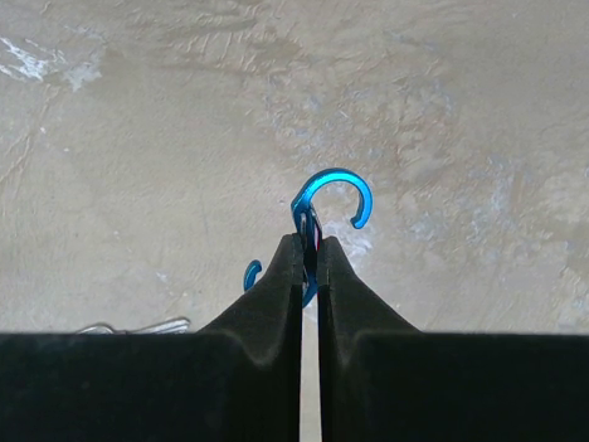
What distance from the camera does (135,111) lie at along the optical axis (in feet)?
0.694

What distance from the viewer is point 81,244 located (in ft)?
0.727

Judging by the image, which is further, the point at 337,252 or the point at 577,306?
the point at 577,306

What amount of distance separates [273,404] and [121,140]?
0.600 feet

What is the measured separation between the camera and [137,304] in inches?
9.11

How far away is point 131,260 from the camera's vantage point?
0.742 feet

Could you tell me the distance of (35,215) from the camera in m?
0.216

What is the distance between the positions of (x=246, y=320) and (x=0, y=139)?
0.174 meters

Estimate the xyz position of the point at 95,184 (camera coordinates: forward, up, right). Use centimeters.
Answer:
(21.6, 1.6, -8.6)

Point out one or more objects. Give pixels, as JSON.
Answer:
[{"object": "blue S-shaped clip", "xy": [339, 175]}]

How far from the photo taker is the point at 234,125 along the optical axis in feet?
0.717

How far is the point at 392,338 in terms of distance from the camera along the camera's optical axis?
35 mm

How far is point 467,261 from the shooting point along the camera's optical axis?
251 mm

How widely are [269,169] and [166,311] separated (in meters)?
0.082

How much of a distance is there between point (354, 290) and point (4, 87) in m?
0.179

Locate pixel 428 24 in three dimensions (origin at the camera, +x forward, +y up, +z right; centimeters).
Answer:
(22.0, 9.0, 6.1)

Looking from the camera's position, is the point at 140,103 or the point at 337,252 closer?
the point at 337,252

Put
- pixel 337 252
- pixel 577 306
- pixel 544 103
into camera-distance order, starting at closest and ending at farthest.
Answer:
pixel 337 252
pixel 544 103
pixel 577 306
